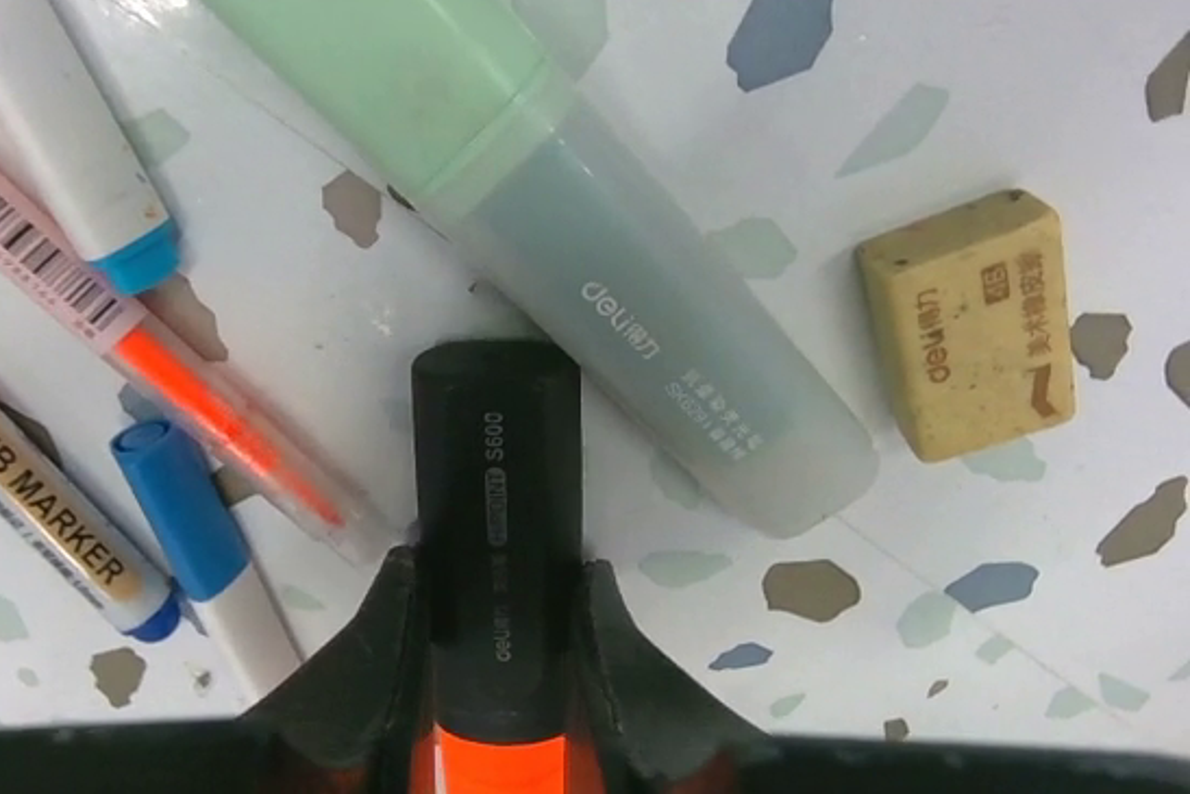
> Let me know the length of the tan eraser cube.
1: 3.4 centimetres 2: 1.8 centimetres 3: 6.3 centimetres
1
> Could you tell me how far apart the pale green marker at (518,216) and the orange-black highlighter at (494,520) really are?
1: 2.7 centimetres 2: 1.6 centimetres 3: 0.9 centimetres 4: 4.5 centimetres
4
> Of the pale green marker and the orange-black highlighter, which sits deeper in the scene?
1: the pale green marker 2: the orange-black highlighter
2
